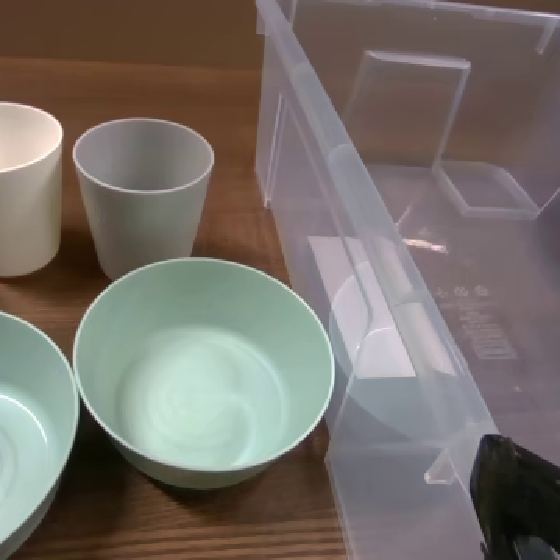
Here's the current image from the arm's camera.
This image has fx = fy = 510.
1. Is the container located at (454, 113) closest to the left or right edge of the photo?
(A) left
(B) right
B
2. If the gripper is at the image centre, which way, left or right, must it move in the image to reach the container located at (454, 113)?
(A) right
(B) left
A
